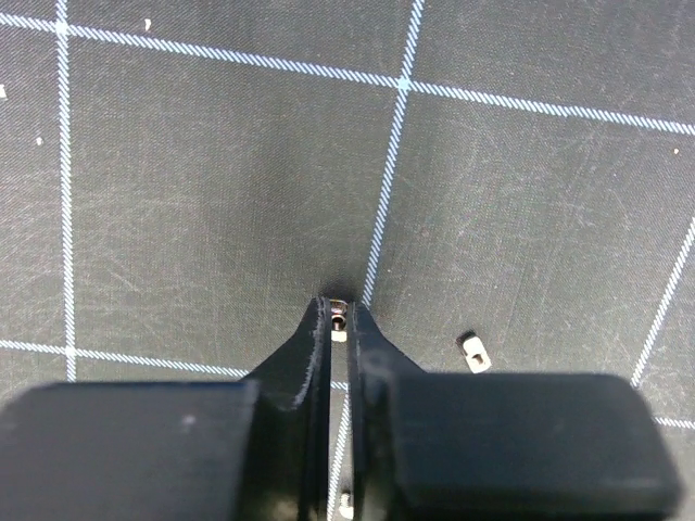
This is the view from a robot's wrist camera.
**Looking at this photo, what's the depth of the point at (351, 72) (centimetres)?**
13.2 centimetres

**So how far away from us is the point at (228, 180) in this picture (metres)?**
0.140 metres

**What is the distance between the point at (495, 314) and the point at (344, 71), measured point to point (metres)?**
0.098 metres

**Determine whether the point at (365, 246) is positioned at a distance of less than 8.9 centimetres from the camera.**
no

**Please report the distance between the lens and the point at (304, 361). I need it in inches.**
3.6 inches

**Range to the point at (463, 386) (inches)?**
1.3 inches

